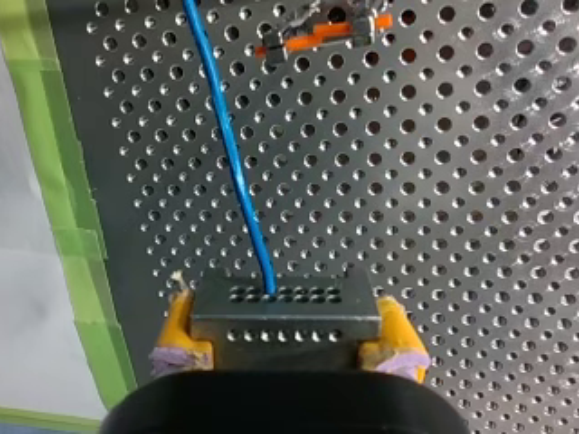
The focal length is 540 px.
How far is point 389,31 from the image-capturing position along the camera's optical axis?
0.303 metres

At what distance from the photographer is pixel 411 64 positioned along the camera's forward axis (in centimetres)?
30.7

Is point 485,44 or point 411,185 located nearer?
point 485,44

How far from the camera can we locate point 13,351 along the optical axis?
0.504 m

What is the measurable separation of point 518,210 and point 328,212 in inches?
4.57

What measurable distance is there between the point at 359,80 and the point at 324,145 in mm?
46

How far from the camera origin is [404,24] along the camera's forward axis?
0.981 ft

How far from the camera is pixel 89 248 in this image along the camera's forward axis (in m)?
0.421

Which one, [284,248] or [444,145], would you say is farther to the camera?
[284,248]

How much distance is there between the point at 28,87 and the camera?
1.204 feet

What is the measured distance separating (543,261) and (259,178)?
18.7cm

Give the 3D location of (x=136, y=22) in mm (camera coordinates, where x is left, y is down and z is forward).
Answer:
(92, -117, 330)

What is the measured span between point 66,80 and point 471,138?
10.15 inches

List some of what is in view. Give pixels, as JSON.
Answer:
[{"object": "orange-marked clip", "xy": [319, 33]}, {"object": "blue cable", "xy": [232, 154]}, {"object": "connector", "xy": [283, 313]}]

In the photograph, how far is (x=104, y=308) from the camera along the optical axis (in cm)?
44.8

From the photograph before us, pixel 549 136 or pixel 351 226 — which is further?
pixel 351 226

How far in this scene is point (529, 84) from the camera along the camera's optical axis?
0.989 feet

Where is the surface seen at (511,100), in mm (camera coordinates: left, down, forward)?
(-122, -64, 305)
